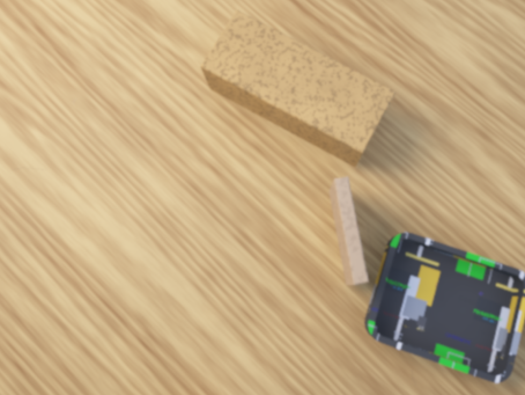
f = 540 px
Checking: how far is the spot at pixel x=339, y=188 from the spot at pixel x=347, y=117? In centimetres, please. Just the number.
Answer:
5
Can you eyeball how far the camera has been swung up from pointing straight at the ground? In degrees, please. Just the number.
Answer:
9
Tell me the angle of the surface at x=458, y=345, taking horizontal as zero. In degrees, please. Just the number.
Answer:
0
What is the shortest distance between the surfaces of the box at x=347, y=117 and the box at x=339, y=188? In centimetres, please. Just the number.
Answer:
2
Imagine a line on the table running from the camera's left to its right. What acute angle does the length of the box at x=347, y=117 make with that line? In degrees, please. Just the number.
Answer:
30
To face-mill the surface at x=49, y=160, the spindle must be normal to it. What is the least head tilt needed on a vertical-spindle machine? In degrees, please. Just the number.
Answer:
0
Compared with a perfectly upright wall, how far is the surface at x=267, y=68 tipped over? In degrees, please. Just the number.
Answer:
90
